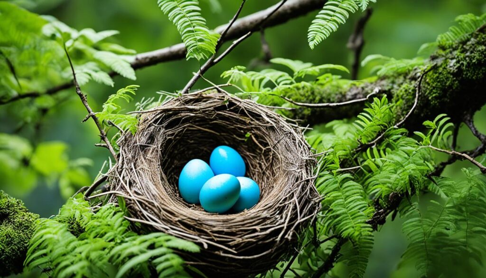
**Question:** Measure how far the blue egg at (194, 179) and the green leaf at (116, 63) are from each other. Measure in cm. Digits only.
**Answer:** 10.6

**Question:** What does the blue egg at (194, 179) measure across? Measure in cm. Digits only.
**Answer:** 1.8

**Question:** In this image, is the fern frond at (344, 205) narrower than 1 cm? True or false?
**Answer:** false

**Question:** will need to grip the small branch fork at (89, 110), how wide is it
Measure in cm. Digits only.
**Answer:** 0.9

